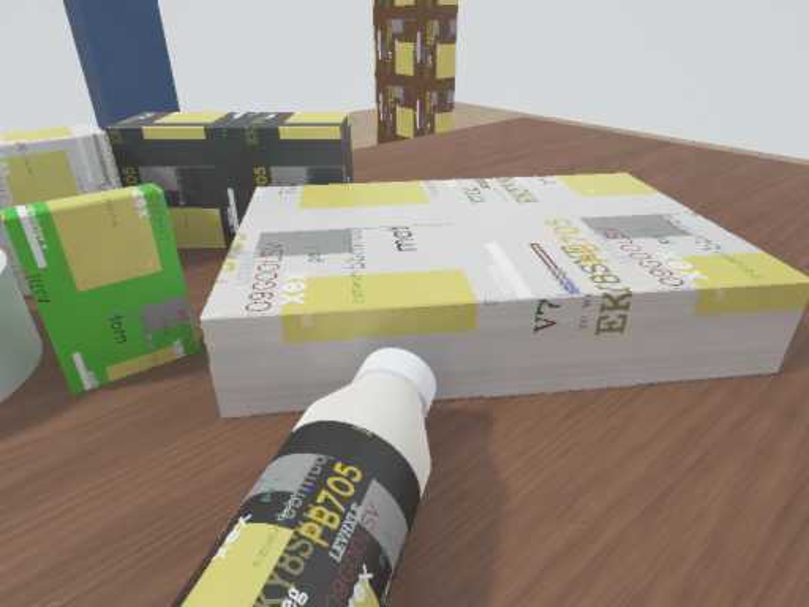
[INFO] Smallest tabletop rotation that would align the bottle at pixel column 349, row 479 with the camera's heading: 17 degrees
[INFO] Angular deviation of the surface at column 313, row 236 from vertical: 90 degrees
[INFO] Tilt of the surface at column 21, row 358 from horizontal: 90 degrees
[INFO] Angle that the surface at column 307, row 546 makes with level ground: 18 degrees
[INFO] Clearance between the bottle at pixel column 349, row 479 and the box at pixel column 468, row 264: 6 mm
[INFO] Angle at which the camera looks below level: 29 degrees
